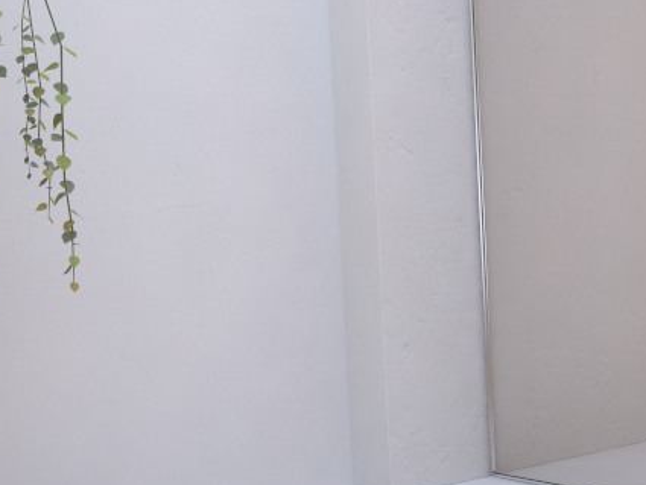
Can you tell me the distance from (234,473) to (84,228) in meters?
0.67

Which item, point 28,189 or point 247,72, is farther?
point 247,72

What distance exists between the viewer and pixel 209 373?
327 centimetres

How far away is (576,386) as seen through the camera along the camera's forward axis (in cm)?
306

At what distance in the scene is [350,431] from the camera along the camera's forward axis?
3.43 m

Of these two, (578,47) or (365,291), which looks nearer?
(578,47)

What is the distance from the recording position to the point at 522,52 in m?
3.19

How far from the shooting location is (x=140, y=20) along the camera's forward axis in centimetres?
321

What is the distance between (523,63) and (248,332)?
919 mm

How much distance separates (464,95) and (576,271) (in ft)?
1.99

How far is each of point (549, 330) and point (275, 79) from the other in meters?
0.91

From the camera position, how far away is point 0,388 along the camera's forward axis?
121 inches

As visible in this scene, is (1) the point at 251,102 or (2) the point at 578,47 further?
(1) the point at 251,102

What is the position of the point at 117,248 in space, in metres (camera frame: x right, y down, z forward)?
(-0.42, 0.02, 3.18)

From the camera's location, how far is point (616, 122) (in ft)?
9.47

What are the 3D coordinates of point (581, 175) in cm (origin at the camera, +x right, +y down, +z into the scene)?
(58, -16, 301)

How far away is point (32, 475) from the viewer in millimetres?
3096

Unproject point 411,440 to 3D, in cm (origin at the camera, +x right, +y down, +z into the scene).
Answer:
(22, 49, 329)

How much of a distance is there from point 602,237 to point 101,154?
3.67ft

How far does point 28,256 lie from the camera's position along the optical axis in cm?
310

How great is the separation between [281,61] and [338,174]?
0.31 metres
